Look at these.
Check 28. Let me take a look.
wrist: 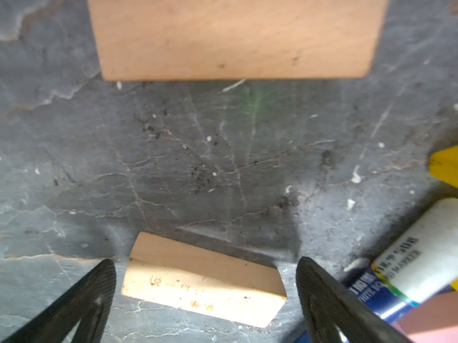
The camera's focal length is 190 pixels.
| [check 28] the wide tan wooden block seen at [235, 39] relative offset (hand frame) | 0.9 centimeters right; 9.2 centimeters up; 0.3 centimeters back |
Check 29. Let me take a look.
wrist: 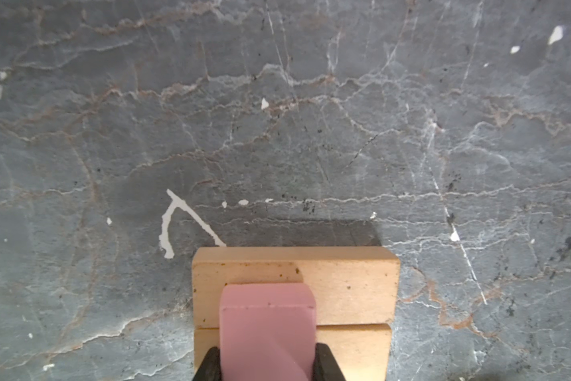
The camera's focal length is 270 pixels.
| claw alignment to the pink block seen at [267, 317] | 0.0 centimeters right; 2.5 centimeters up |
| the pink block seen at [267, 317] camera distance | 8.1 centimeters |
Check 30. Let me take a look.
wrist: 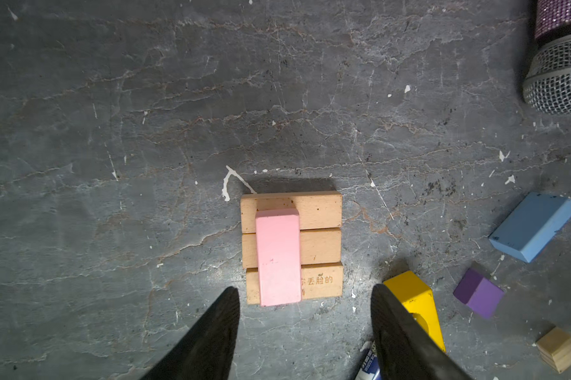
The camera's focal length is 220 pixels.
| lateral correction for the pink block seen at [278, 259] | 1.7 centimeters left |
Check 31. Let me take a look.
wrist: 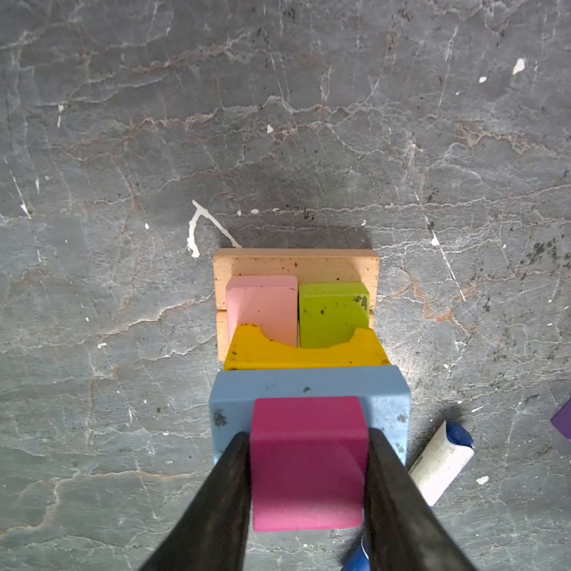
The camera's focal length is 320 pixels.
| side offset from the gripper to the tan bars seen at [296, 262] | 0.4 centimeters left |
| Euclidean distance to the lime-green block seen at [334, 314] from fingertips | 5.4 centimeters |
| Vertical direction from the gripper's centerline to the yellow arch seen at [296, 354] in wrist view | Up |
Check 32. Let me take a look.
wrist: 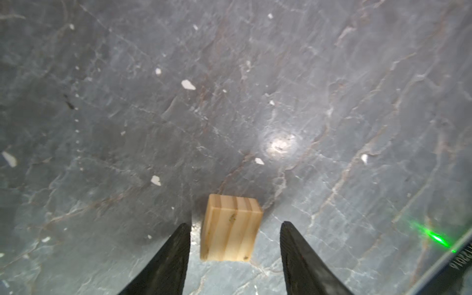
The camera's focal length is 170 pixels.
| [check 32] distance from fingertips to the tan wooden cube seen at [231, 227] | 0.9 centimeters |
